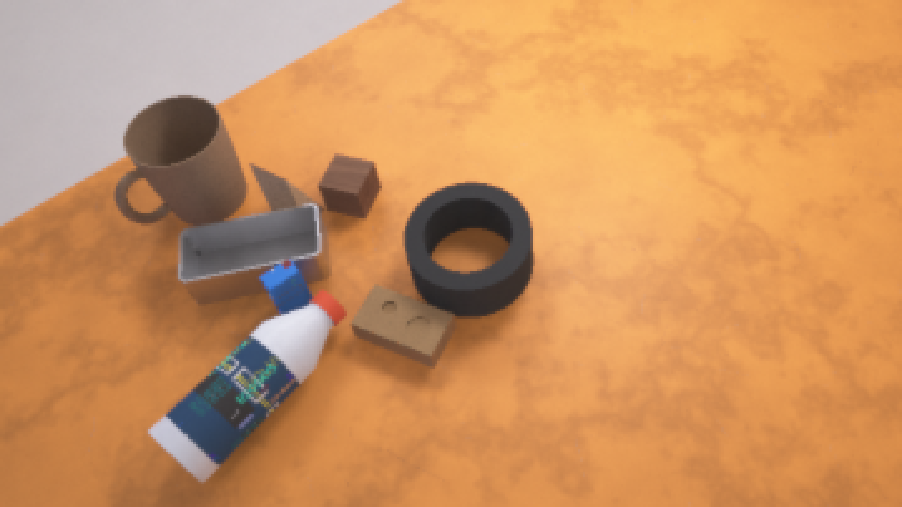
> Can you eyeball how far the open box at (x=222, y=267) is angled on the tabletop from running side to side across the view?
10°
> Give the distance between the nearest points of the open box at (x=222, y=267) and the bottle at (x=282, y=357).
1.2 inches
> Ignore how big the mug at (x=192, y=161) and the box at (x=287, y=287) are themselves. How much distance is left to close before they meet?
4.4 inches
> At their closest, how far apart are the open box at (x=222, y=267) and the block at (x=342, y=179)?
0.8 inches
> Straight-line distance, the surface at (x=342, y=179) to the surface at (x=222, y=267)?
5.3 inches
